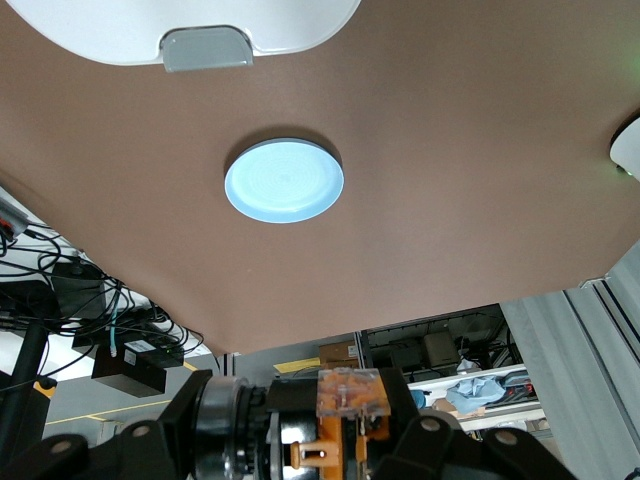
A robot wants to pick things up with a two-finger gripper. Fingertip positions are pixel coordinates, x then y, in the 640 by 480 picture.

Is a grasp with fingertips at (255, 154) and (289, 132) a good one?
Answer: No

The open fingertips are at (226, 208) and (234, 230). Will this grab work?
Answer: No

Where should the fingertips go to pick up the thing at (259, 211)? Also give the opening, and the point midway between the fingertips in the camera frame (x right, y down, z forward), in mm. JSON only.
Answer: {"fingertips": [[298, 200], [316, 217]], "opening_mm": 60, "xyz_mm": [-25, -57, 675]}

